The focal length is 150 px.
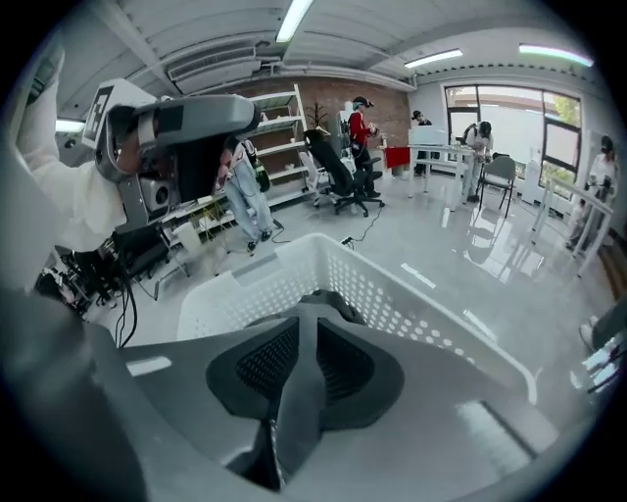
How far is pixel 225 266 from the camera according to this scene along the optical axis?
5.205 ft

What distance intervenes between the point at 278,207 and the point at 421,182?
3034mm

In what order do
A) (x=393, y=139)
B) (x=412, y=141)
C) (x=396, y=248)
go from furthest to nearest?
1. (x=393, y=139)
2. (x=412, y=141)
3. (x=396, y=248)

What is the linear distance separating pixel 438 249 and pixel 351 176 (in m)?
1.102

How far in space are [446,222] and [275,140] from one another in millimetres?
3165

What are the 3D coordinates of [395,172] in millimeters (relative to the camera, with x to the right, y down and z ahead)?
(2169, -1914, 3237)

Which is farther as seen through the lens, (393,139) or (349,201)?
(393,139)

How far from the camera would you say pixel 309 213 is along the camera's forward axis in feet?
7.175

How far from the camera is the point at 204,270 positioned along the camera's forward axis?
1638mm

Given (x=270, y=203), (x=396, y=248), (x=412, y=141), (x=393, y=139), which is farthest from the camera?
(x=393, y=139)

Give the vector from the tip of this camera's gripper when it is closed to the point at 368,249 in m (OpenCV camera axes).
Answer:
(0.526, -0.035, 1.149)

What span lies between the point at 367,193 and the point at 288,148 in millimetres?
1787

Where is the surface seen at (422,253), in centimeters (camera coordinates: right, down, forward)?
(93.3, 4.9, 105.7)

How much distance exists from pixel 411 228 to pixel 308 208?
156.0 cm

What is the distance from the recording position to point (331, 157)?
1354 mm

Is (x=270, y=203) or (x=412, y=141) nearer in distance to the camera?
(x=412, y=141)

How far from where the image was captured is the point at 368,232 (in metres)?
1.459

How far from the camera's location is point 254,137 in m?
2.451

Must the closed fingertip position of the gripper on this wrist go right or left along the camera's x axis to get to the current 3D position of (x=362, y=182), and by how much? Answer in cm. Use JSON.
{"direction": "right", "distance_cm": 61.0}

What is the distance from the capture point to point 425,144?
4.607ft

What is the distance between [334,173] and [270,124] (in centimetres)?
150.8

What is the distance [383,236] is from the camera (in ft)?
4.444

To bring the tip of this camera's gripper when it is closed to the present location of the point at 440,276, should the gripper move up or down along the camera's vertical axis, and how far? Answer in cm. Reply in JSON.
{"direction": "down", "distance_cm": 15.4}

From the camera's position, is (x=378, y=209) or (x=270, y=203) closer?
(x=378, y=209)

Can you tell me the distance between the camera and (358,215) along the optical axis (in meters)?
1.827

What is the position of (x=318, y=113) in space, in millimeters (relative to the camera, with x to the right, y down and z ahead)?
(198, -2897, 2565)

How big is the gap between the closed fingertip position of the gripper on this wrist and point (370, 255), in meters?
1.200
